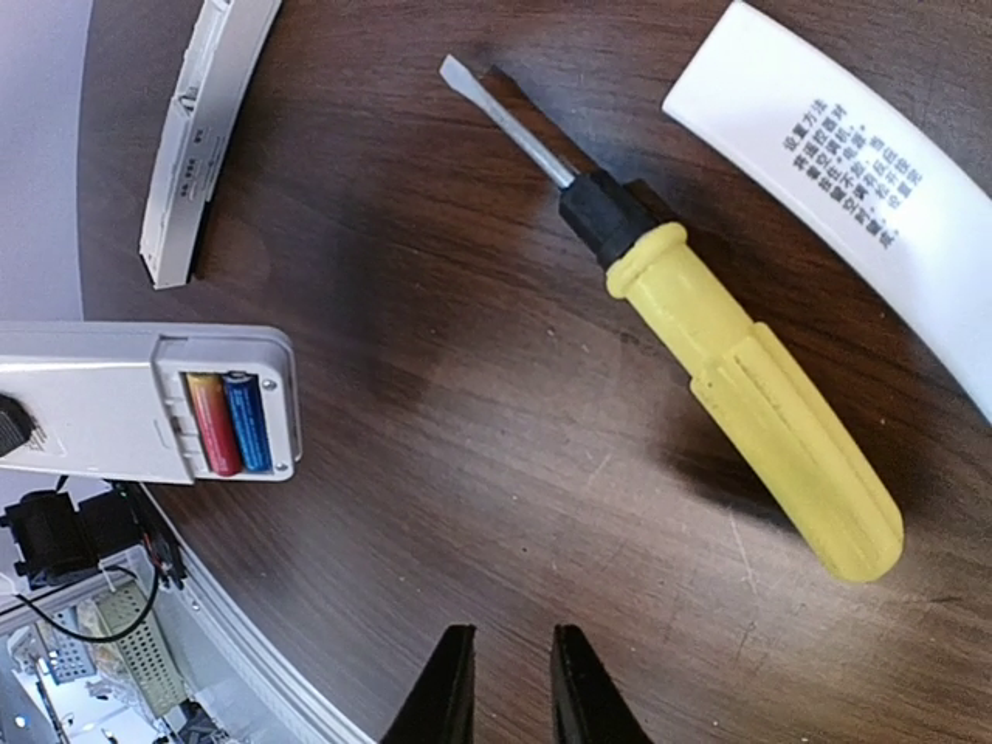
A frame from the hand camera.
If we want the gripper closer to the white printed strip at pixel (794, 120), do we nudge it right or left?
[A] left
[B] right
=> B
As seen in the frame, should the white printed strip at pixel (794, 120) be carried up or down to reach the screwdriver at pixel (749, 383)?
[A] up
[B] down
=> B
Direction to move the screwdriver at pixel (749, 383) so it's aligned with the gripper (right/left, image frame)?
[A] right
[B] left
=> B
